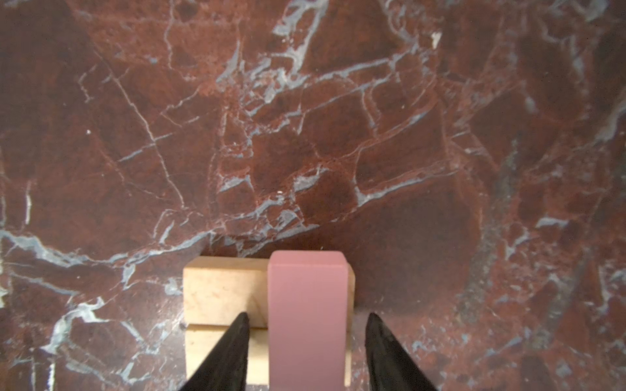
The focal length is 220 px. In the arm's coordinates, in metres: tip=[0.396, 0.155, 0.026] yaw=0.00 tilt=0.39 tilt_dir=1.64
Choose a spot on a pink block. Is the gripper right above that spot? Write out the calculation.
Pink block: pixel (307, 276)
Going straight down, the gripper lands at: (302, 323)
Offset right in the image ≈ 0.003 m
Offset up in the image ≈ 0.025 m
Image right, in the arm's axes = (cos(yaw), sin(yaw)) = (cos(0.00), sin(0.00)) = (1.000, 0.000)
Image up, in the arm's axes = (-sin(yaw), cos(yaw)) = (0.000, 1.000)
Move = offset right × image right + offset up × image up = 0.003 × (1.000, 0.000) + 0.025 × (0.000, 1.000) = (0.003, 0.025) m
Goal = tip + move = (0.396, 0.155) + (0.003, 0.025) = (0.399, 0.180) m
Distance to move = √(0.003² + 0.025²) = 0.025 m
Lined up (within 0.02 m)? 0.025 ≥ 0.02, so no
